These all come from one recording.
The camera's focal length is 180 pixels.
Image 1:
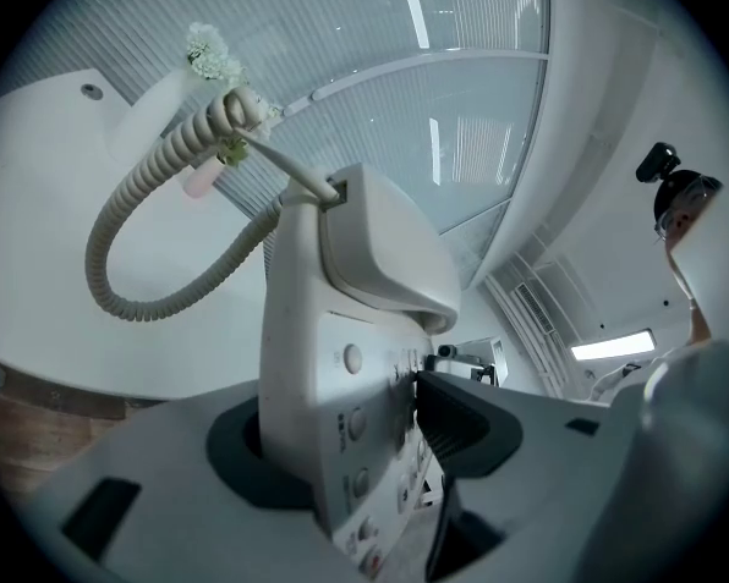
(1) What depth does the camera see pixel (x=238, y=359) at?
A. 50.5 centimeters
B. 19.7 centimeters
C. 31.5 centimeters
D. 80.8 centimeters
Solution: C.
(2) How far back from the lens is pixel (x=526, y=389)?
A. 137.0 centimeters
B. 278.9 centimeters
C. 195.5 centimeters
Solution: B.
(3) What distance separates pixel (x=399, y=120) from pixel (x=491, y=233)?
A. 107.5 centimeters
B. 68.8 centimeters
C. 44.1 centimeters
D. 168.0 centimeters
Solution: D.
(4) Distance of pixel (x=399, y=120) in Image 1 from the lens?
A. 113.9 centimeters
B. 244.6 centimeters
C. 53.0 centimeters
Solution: C.
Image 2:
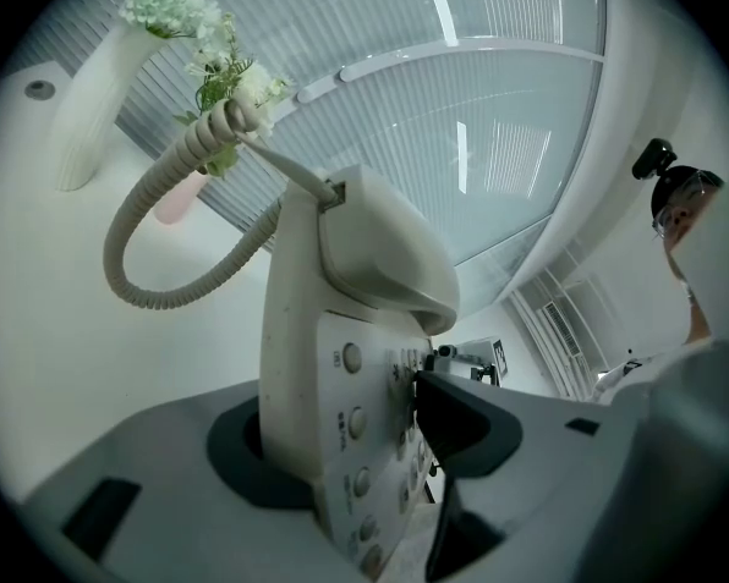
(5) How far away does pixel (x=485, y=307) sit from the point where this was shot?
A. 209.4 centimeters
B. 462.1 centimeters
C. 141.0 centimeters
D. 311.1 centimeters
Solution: D.
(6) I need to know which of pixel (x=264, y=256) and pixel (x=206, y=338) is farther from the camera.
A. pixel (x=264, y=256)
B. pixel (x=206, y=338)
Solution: A.
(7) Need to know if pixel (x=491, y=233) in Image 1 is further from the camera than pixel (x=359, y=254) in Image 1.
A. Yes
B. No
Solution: A.
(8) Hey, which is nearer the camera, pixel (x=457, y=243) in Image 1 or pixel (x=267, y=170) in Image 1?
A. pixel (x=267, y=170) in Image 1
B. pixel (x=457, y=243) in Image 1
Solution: A.
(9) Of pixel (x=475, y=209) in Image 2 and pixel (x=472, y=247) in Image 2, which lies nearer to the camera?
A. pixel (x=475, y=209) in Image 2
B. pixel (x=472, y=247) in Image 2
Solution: A.
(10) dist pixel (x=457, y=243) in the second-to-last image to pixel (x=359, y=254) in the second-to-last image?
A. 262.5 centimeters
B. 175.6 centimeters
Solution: B.
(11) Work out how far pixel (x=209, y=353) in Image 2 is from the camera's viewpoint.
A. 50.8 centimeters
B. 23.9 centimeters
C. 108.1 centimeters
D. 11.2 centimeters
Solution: B.
